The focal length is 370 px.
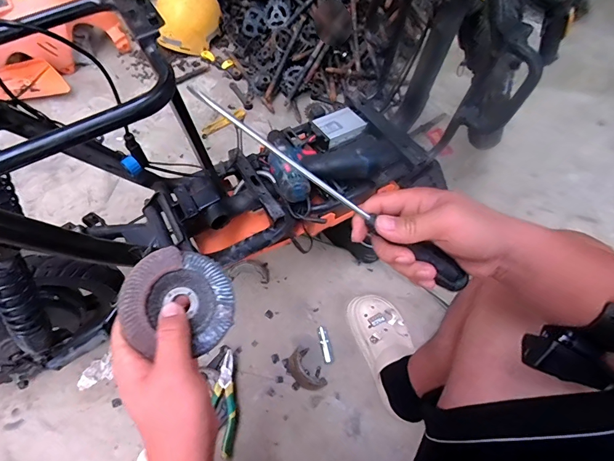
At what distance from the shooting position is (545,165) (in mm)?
1335

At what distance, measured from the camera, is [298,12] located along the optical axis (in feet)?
4.17

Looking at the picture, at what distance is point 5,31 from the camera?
0.38 m

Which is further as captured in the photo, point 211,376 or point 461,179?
point 461,179

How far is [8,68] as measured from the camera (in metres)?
1.09

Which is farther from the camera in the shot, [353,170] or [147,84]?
[147,84]

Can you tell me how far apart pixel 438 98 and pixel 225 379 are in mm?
1200

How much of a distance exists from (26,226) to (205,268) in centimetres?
21.2

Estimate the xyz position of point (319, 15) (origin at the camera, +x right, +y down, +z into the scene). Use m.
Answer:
(0.038, -0.749, 1.288)

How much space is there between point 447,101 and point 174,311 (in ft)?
4.48

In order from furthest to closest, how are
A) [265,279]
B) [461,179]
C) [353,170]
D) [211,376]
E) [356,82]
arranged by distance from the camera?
[356,82], [461,179], [265,279], [211,376], [353,170]

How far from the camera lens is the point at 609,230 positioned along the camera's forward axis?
4.066ft

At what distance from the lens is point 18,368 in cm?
56.4

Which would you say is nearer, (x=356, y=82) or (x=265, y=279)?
(x=265, y=279)

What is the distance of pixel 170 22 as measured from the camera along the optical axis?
118.7cm

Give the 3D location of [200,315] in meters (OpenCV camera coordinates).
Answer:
(-0.091, 0.072, 0.304)

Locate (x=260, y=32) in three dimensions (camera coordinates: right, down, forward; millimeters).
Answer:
(-166, -682, 1257)

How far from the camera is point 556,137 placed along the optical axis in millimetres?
1428

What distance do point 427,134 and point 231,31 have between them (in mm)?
800

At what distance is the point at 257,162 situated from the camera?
28.72 inches

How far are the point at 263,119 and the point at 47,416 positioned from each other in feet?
3.20

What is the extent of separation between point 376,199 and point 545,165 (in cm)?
124.2

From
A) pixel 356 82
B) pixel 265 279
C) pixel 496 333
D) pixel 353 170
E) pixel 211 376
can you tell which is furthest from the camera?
pixel 356 82
